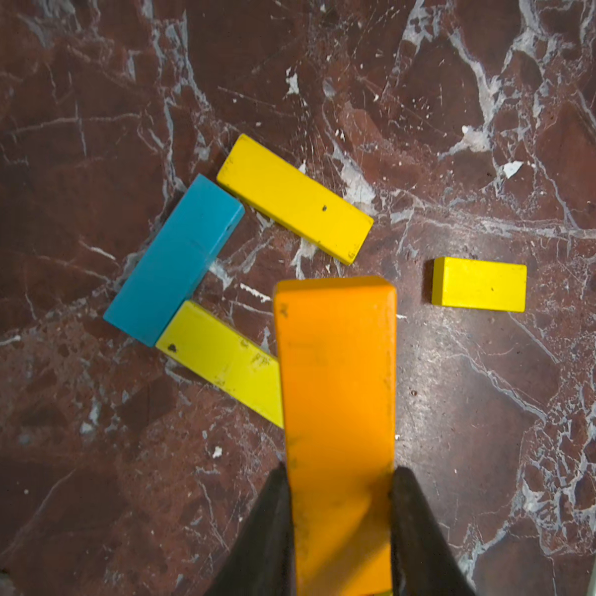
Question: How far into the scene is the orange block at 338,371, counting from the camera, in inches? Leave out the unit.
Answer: 3.1

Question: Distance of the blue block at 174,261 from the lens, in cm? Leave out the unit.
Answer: 18.4

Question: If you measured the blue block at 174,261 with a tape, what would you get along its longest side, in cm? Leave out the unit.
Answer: 9.0

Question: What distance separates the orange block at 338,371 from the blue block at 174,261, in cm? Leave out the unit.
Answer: 14.5

